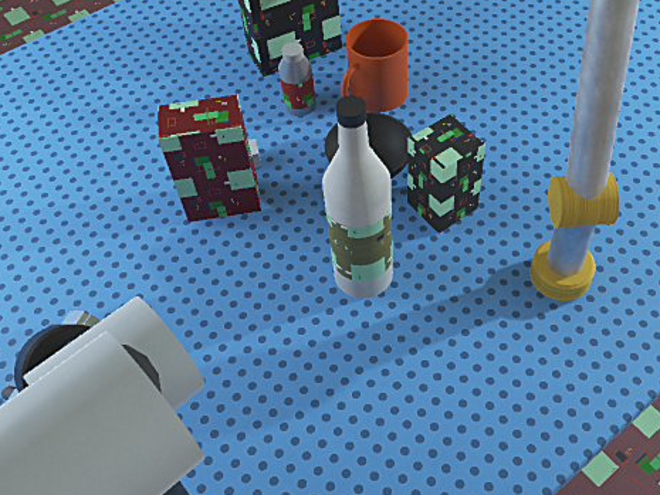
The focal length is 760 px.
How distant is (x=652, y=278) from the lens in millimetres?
956

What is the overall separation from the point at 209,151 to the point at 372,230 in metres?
0.243

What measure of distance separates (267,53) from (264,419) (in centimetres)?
58.8

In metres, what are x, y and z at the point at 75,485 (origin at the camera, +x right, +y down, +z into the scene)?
(-0.117, 0.110, 0.365)

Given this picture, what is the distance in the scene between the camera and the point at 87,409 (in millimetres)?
374

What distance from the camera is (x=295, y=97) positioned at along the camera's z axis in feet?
3.736

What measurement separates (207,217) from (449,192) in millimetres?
336

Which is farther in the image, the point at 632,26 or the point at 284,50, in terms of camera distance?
the point at 284,50

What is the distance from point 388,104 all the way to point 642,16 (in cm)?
48.5

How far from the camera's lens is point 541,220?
1022mm

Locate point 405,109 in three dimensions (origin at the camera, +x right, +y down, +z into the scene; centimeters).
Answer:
(11.6, -21.2, 116.4)

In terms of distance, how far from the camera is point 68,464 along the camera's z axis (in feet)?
1.199

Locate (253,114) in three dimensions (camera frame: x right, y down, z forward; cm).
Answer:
(-11.8, -20.7, 118.2)

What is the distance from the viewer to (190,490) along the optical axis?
0.851 m

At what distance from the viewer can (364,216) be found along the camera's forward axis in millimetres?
836

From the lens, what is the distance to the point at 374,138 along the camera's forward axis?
1.119 meters

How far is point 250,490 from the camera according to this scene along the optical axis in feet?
2.773

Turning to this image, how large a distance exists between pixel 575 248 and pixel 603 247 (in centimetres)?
13.3

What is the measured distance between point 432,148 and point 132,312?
1.600 ft
